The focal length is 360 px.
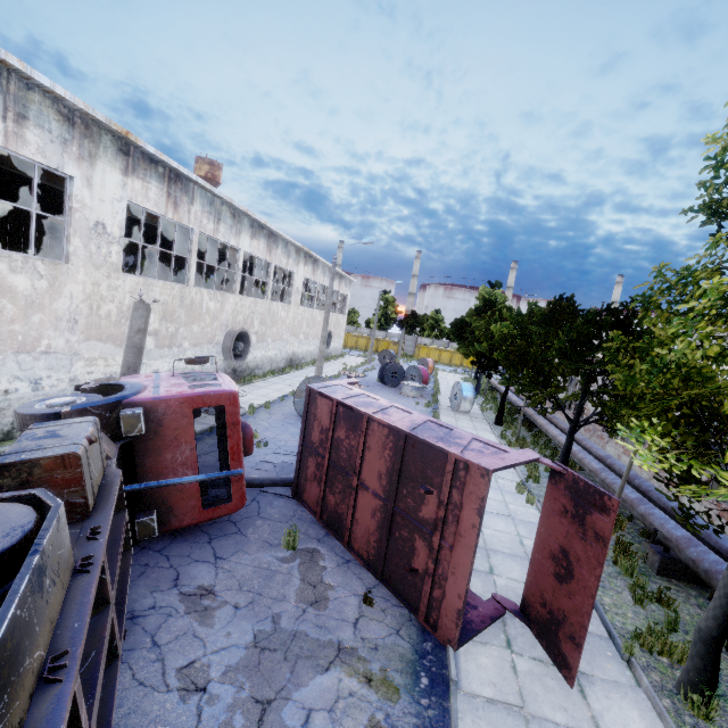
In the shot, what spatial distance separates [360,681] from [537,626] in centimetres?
327

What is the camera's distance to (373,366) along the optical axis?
39750 millimetres

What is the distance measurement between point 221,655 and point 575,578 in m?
5.43

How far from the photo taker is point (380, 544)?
7.24 meters

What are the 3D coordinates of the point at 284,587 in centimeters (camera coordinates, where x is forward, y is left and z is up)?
(671, 146, -412)

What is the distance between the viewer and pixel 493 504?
1141 centimetres

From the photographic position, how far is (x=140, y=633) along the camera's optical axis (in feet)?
17.7

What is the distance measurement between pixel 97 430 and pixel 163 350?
12201 millimetres

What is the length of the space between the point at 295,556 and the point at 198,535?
2151 mm

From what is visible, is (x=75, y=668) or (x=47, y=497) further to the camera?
(x=47, y=497)

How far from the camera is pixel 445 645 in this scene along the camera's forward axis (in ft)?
19.4

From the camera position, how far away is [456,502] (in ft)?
19.4

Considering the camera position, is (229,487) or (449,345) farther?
(449,345)

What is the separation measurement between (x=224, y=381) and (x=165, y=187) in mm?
11213

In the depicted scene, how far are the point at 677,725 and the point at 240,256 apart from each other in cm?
2254

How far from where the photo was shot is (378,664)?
5477mm

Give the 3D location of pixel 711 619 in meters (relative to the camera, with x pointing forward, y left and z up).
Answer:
(5.51, -5.26, -3.86)

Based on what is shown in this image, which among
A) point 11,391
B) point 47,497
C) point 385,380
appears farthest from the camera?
point 385,380

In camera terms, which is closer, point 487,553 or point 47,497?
point 47,497

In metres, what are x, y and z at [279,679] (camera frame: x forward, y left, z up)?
(5.03, 1.17, -4.36)

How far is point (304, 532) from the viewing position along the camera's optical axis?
27.8ft

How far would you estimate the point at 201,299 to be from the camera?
59.6ft

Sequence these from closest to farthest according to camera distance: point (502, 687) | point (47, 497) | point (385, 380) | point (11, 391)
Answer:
point (47, 497)
point (502, 687)
point (11, 391)
point (385, 380)
